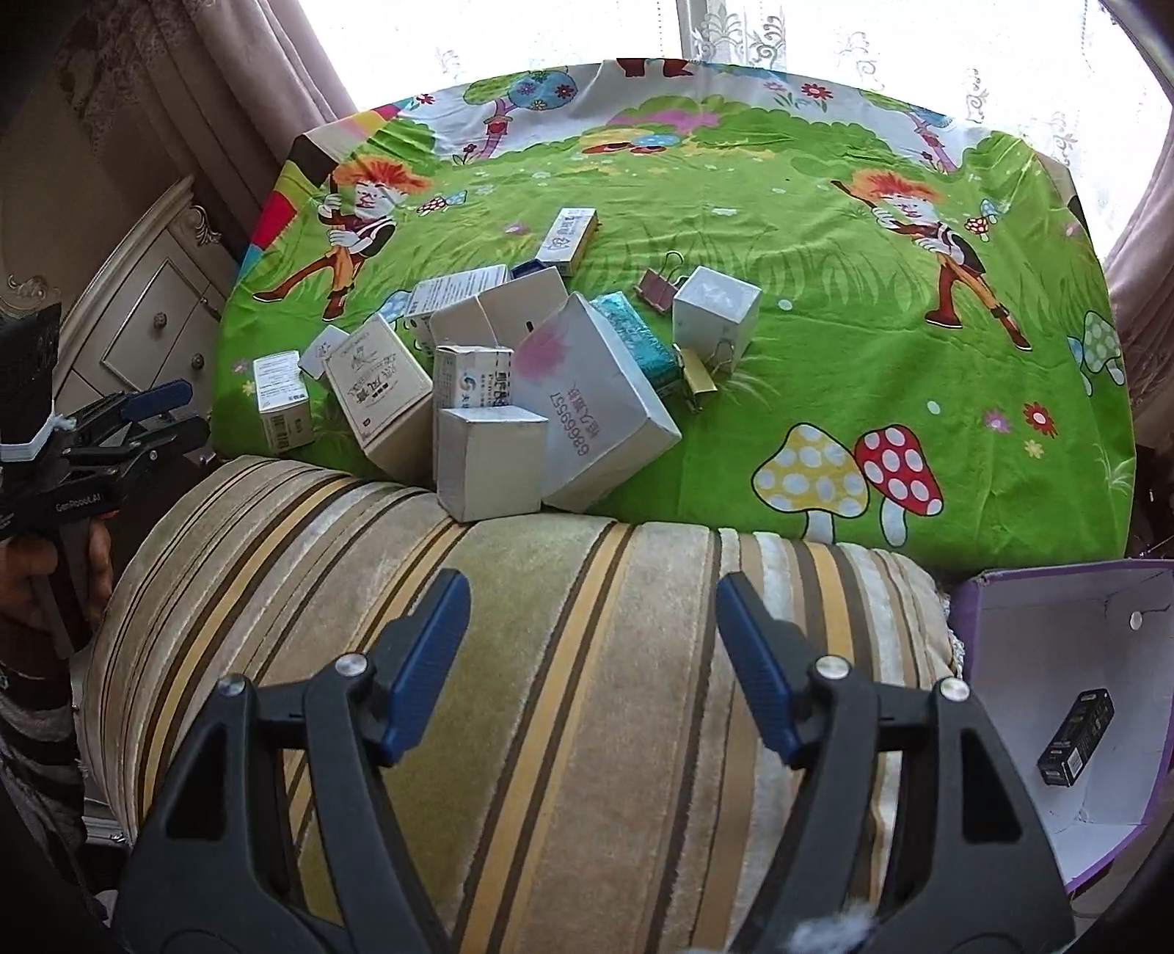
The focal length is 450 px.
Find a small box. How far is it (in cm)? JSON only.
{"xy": [491, 448], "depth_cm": 18.0}
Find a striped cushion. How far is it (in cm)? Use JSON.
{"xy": [593, 793], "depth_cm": 9.1}
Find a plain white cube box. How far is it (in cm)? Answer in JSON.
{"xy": [715, 310], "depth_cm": 22.2}
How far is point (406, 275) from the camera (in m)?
0.359
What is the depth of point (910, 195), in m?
0.330
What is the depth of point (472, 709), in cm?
11.1
